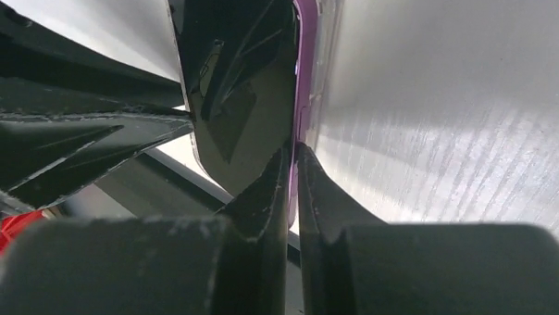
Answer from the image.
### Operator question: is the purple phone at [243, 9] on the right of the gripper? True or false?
false

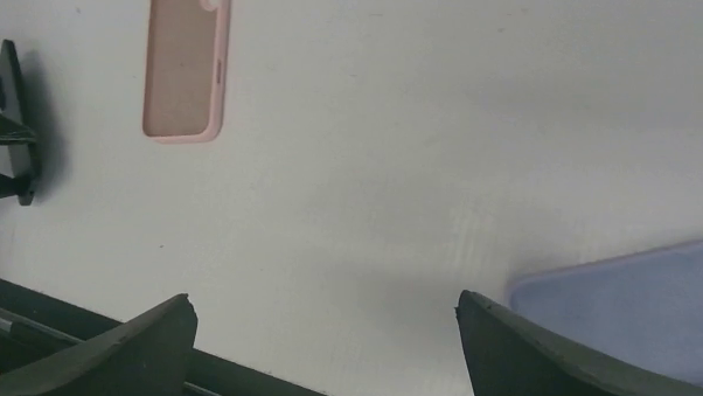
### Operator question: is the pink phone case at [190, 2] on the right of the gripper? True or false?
false

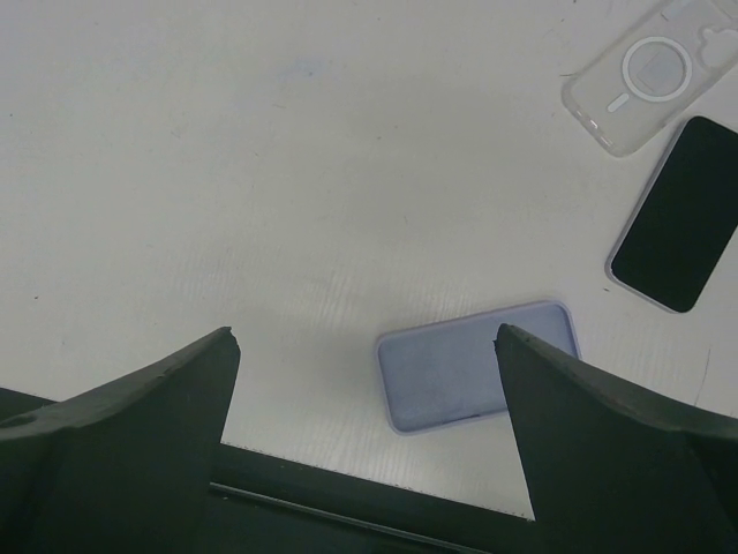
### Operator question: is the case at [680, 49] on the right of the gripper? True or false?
true

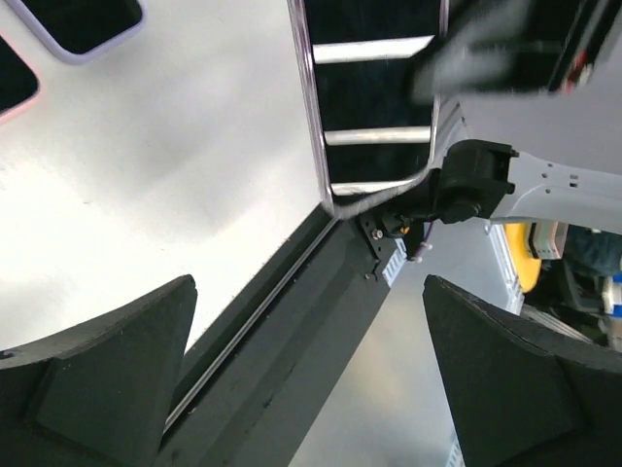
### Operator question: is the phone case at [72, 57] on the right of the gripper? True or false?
false

